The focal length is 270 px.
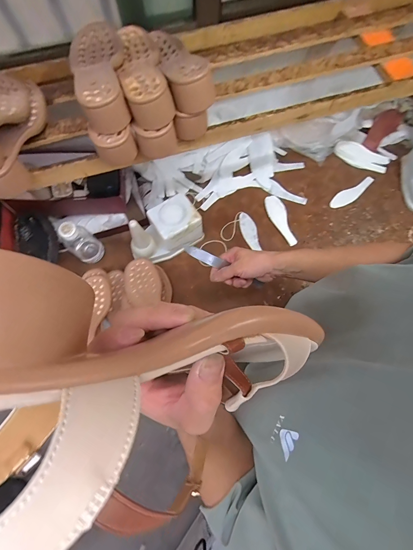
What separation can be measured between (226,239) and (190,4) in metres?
0.548

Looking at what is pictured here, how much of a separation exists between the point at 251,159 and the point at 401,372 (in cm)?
81.0

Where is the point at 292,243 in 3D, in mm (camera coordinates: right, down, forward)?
(246, -91, 775)

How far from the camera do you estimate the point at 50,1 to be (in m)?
0.608

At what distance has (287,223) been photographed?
31.30 inches

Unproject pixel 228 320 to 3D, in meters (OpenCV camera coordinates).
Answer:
(0.013, 0.027, 0.157)

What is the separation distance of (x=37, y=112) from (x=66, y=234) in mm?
244

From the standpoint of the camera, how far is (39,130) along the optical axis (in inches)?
19.07

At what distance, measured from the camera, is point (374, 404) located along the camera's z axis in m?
0.199

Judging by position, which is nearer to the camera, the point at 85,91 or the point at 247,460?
the point at 247,460

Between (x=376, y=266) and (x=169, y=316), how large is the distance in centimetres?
25.6

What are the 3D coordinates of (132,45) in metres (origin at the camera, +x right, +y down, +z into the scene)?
(-0.136, -0.420, 0.492)

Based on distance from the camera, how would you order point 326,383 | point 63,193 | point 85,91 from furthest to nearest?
point 63,193, point 85,91, point 326,383

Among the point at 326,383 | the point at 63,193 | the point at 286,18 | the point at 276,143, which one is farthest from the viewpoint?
the point at 276,143

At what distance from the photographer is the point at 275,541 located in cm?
21.6

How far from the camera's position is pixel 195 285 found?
74.3 centimetres

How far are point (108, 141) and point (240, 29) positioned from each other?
44.7cm

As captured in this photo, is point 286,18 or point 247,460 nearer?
point 247,460

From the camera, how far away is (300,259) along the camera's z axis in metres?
0.450

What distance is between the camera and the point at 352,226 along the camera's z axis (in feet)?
2.616

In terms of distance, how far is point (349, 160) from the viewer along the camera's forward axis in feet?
2.842

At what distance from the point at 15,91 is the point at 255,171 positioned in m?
0.609

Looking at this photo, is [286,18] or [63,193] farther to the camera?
[63,193]
